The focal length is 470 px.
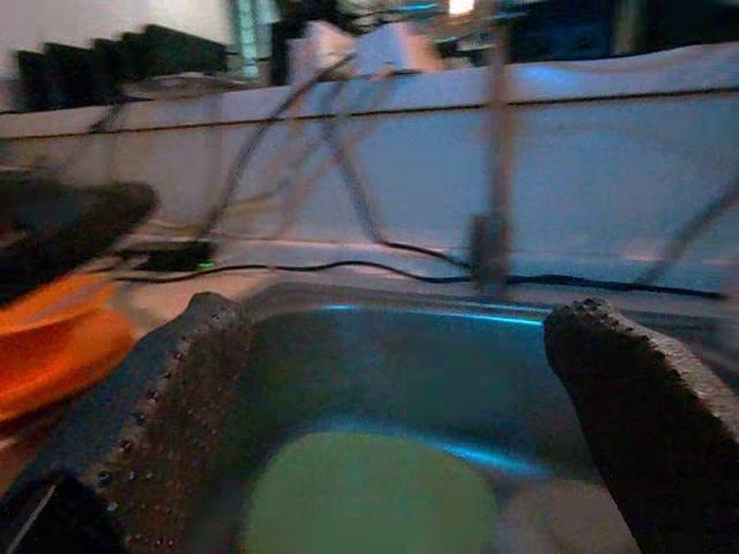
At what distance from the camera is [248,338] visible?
0.337 feet

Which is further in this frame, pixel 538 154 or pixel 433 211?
pixel 433 211

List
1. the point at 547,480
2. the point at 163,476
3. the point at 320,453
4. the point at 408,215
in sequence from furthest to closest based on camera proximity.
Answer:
the point at 408,215 > the point at 320,453 > the point at 547,480 > the point at 163,476

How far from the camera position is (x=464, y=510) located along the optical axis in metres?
0.410

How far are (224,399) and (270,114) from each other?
538mm

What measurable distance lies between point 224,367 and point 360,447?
441 mm

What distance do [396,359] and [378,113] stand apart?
0.897 ft

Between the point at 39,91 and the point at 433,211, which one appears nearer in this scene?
the point at 433,211

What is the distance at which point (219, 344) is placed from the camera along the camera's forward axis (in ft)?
0.284

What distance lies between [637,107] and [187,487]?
0.489 metres

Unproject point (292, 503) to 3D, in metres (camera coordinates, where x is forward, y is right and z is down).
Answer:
(0.436, -0.068, 0.219)

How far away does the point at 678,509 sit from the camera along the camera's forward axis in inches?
2.64

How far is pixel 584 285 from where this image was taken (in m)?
0.483

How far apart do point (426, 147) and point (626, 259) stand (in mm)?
240

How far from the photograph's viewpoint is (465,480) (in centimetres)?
44.3

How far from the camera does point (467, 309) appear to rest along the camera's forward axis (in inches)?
18.24

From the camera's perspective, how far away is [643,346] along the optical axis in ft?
0.244

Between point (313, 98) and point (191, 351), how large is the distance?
1.681 ft

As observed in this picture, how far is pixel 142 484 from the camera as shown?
60 millimetres

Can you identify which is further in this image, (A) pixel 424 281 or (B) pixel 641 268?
(A) pixel 424 281

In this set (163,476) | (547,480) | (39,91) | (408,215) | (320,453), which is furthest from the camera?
(39,91)

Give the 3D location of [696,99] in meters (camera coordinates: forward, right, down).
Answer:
(0.407, 0.294, -0.151)

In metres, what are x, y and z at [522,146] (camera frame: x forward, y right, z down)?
(0.476, 0.162, -0.129)
